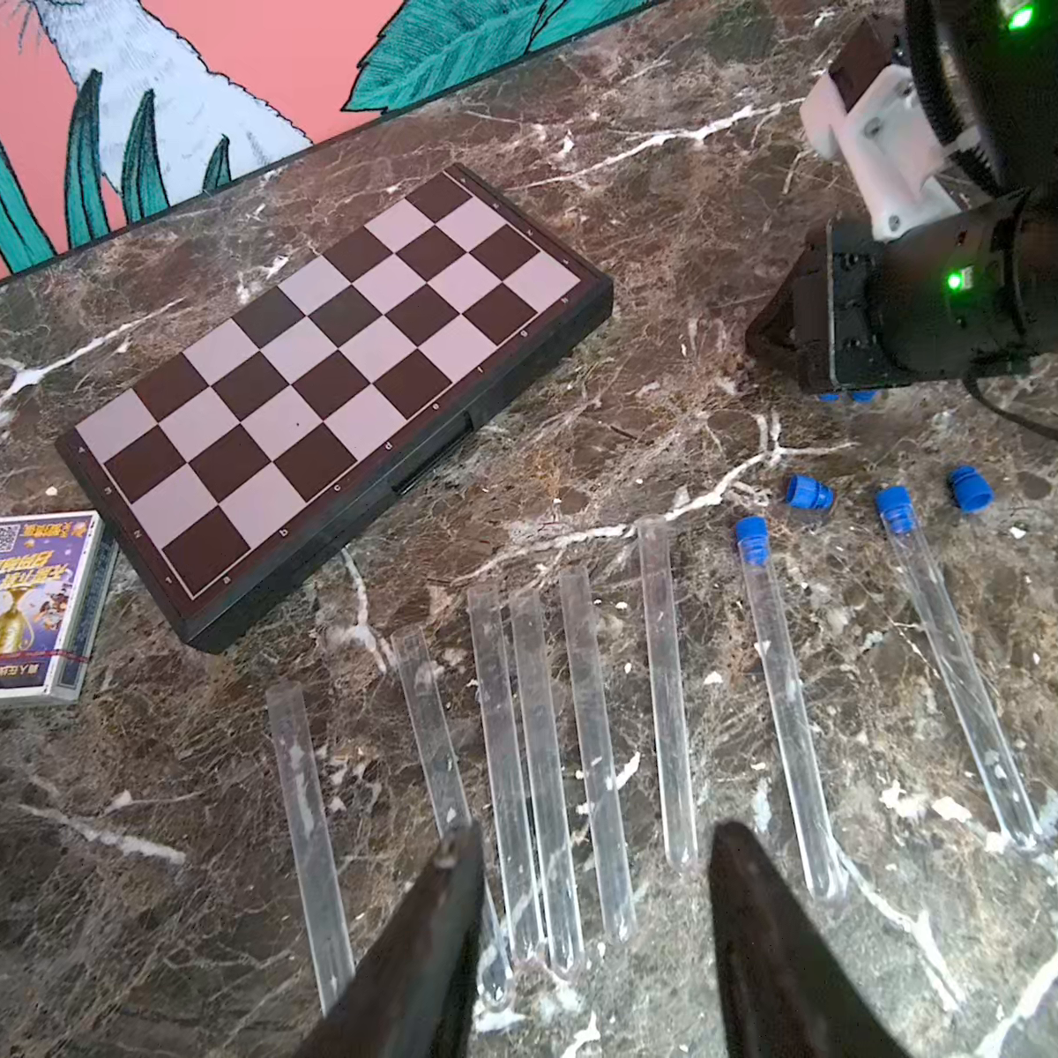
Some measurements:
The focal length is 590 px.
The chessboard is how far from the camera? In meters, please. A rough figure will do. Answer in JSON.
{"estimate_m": 0.31}
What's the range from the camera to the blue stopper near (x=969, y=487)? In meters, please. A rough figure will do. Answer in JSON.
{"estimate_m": 0.31}
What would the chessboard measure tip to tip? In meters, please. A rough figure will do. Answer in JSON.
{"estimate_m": 0.28}
